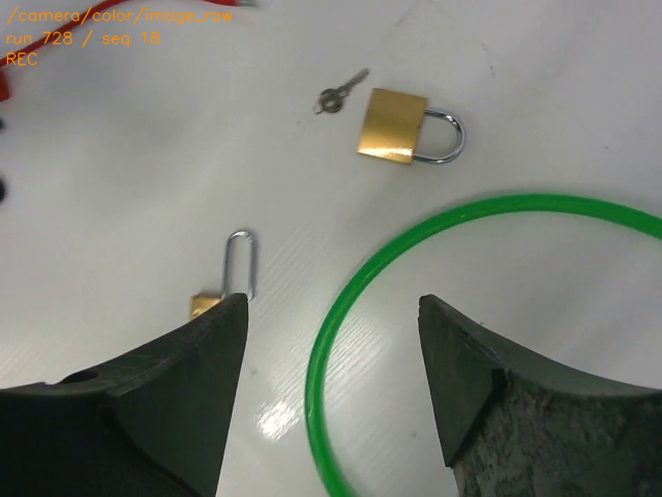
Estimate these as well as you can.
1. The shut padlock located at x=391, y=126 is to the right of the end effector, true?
yes
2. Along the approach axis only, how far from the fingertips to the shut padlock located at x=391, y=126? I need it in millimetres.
166 mm
